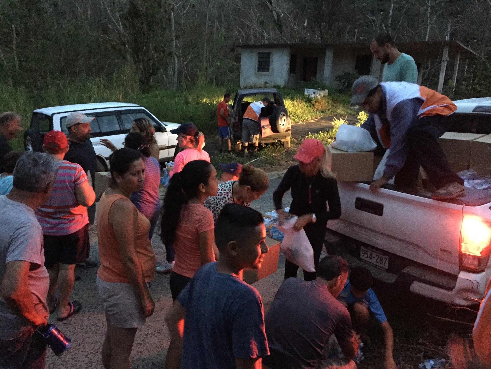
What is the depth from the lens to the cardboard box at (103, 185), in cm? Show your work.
Edges: (99, 171), (97, 201)
Physical size parallel to the image plane: about 38.0 cm
Size in the image = sqrt((99 - 97)^2 + (201 - 171)^2) = 30 px
Focal length: about 380 px
Depth = focal length * physical size / size in the image = 380 * 38.0 / 30 = 481.3 cm
